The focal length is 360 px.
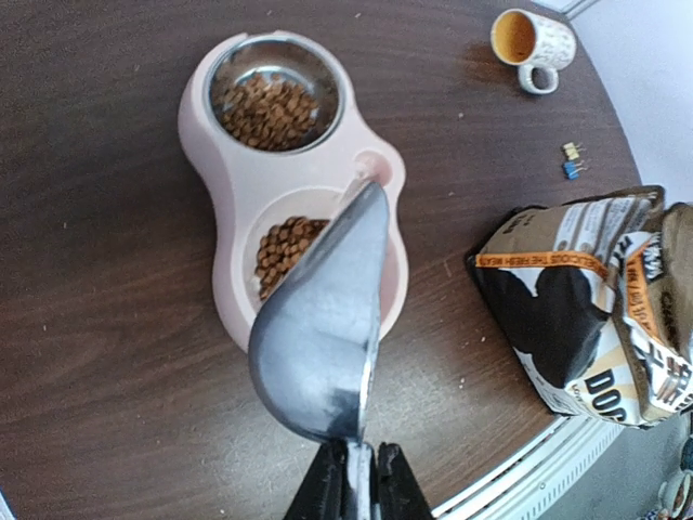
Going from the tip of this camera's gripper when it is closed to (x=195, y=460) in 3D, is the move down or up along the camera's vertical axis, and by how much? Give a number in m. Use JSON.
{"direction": "down", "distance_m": 0.103}

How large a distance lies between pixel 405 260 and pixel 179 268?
0.184 metres

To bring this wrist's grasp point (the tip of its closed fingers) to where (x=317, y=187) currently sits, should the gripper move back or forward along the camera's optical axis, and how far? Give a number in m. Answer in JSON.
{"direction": "forward", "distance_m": 0.178}

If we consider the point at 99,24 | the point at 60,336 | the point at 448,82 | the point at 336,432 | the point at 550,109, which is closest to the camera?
the point at 336,432

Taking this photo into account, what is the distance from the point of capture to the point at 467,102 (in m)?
0.417

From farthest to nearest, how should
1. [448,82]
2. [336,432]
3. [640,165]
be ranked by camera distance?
[640,165] > [448,82] > [336,432]

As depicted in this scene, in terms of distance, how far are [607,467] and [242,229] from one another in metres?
0.651

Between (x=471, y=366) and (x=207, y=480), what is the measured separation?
11.04 inches

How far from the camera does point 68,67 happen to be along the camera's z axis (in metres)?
0.242

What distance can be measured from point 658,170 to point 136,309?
94.5 cm

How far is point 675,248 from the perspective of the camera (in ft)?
0.605

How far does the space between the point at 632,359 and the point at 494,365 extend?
0.159m

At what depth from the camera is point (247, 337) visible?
0.253 metres

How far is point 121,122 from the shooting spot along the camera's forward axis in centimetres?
26.2

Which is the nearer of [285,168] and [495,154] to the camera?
[285,168]

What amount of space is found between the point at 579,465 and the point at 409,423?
0.328 meters

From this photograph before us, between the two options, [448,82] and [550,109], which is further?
[550,109]

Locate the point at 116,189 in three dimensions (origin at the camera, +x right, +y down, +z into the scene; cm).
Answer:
(-20.2, -6.9, 25.6)

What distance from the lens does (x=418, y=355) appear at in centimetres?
34.2

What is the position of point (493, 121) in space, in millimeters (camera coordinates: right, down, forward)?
(180, -196, 431)

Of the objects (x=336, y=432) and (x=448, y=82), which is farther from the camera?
(x=448, y=82)

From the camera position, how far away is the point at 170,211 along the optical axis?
27.3 cm

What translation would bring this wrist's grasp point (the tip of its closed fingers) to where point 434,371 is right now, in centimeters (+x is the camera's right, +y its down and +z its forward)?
(7.7, 4.6, 25.4)

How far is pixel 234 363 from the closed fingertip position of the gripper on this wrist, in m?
0.211

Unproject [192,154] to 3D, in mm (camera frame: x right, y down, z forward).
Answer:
(-137, -97, 274)

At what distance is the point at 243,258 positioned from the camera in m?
0.243

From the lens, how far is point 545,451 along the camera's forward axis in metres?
0.397
